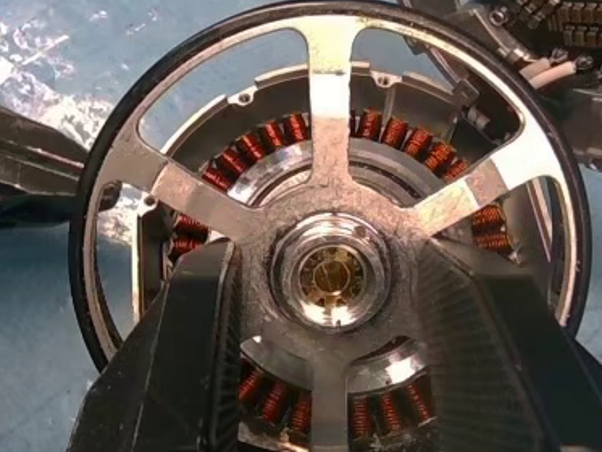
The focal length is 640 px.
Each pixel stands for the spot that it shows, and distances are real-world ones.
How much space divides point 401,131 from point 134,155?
4.6 cm

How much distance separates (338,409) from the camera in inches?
4.12

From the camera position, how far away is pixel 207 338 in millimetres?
72

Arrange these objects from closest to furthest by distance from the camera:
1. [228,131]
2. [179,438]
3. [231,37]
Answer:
[179,438]
[231,37]
[228,131]

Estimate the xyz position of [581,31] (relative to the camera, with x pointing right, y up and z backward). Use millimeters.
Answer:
(51, 36, -118)

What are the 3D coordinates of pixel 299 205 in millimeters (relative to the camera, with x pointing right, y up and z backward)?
(0, 3, -99)

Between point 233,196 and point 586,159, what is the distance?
6.8 cm

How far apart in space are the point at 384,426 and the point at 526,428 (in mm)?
46

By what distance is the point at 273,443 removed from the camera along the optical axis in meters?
0.10

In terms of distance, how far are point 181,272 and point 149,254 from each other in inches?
1.09

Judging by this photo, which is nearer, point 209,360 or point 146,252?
point 209,360

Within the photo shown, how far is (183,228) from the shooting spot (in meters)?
0.11

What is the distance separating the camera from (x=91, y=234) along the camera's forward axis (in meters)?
0.10

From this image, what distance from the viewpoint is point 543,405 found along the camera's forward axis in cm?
6.5

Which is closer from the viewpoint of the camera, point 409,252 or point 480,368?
point 480,368

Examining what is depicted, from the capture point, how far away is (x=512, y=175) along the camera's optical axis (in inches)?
3.92

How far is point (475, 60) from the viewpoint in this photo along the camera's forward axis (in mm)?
97

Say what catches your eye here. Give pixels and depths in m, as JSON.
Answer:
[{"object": "spoked rotor", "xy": [334, 104], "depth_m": 0.097}]
